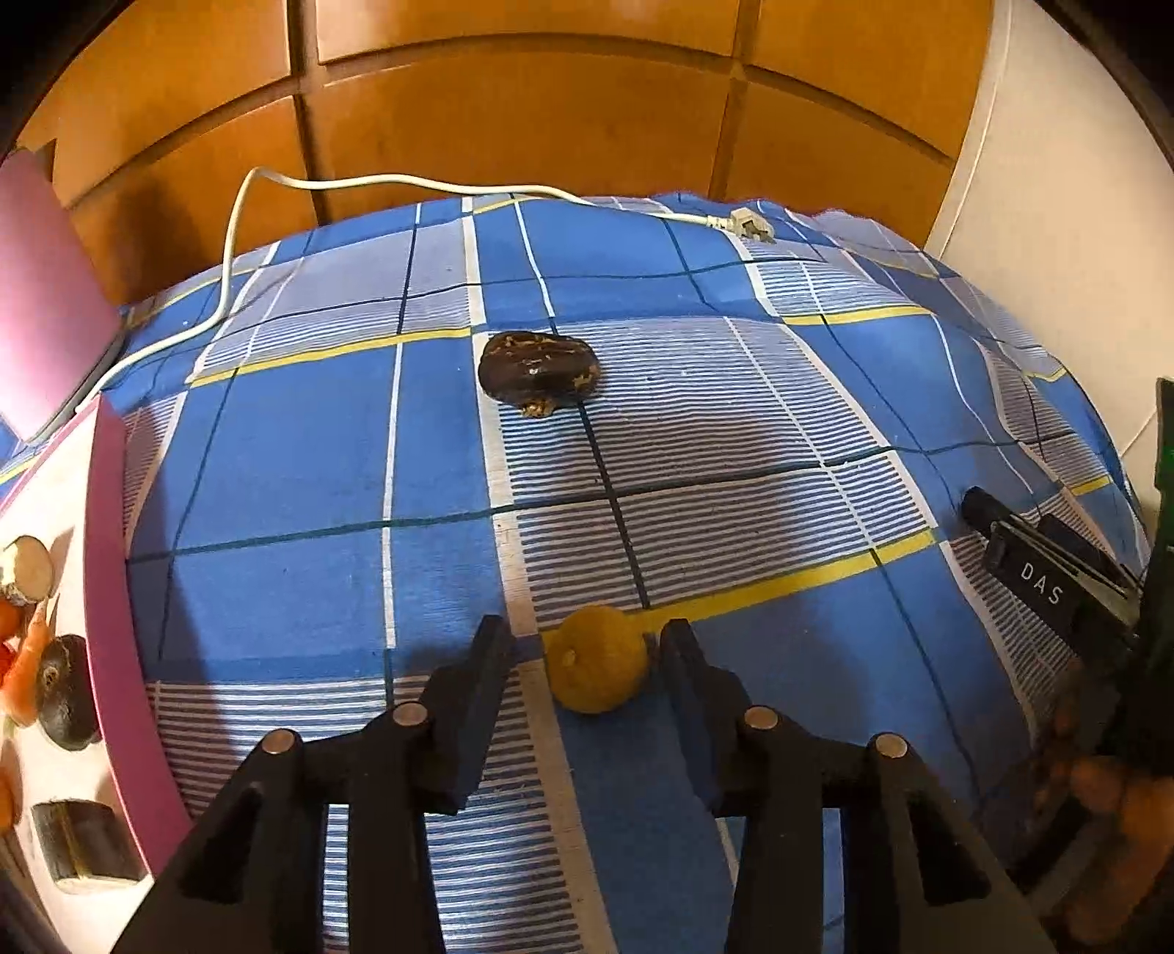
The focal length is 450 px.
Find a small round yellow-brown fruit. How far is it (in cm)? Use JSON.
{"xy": [596, 657], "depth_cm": 10.6}
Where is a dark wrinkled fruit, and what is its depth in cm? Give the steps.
Location: (536, 372)
Opposite edges: (478, 368), (596, 382)
Apparent span = sqrt((596 - 478)**2 + (382 - 368)**2) = 119 px
Actual span ~ 4.3 cm
Distance from the camera = focal length * actual span / apparent span = 450 * 4.3 / 119 = 16.3 cm
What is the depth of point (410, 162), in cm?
28.3
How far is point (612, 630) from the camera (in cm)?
10.9
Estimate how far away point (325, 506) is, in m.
0.142
